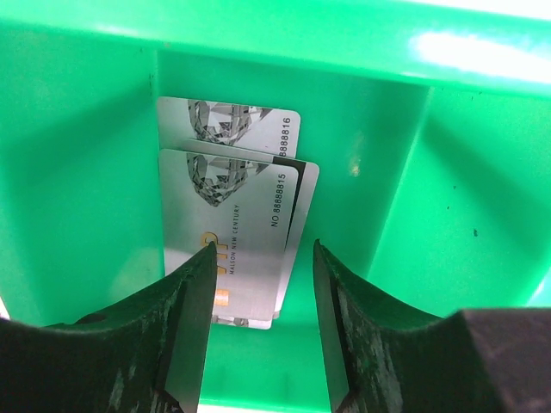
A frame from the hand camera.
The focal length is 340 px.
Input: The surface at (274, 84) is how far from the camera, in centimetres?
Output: ~12.4 cm
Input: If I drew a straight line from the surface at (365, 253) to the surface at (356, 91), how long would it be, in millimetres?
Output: ~74 mm
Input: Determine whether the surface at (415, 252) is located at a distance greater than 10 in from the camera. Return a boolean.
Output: false
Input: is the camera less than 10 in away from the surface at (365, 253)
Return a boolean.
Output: true
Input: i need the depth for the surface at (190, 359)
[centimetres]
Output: ~10.1 cm
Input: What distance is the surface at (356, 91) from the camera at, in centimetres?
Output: ~12.3 cm
